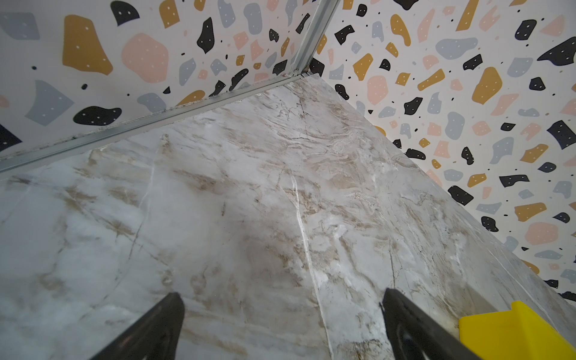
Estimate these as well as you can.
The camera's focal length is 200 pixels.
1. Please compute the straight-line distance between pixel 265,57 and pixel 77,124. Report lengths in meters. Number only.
0.338
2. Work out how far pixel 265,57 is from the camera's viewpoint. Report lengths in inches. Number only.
16.9
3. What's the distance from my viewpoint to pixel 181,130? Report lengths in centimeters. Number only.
25.3
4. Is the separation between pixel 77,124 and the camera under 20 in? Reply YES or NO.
YES
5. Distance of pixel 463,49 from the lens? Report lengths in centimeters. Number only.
40.1
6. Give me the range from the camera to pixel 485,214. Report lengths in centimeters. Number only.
51.4
